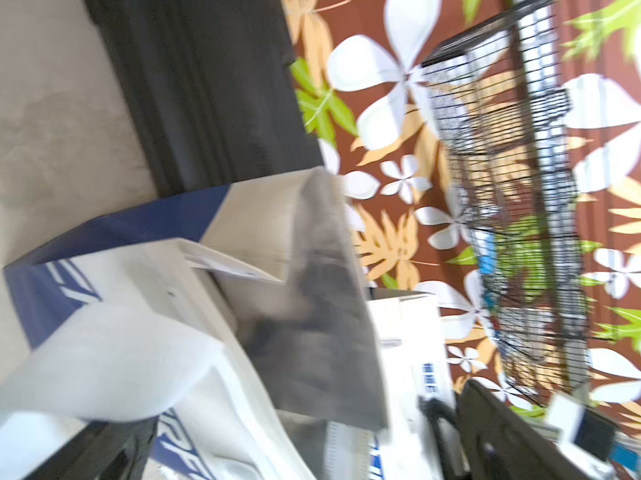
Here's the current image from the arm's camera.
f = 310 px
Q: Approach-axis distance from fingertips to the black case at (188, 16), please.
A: 34.5 cm
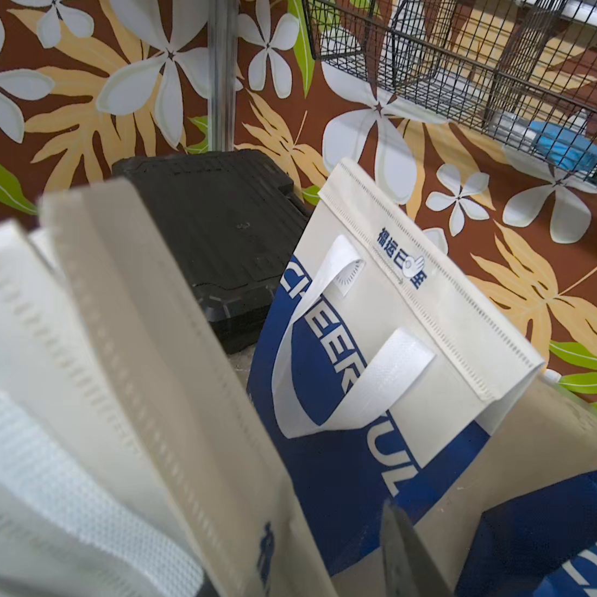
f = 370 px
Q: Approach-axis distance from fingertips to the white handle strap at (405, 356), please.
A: 11.5 cm
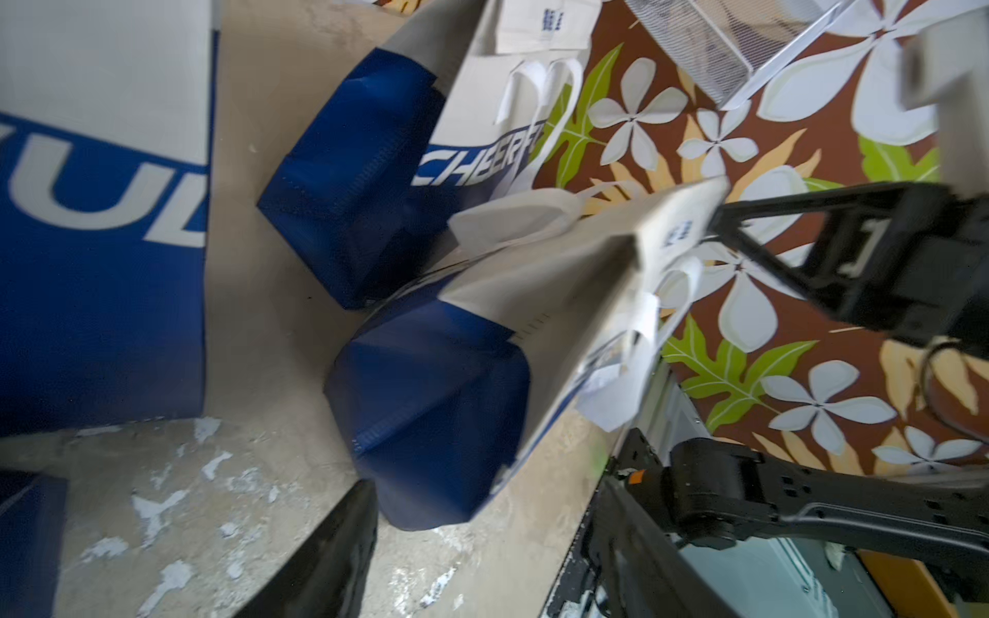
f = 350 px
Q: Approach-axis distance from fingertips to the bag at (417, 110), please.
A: 19.4 cm
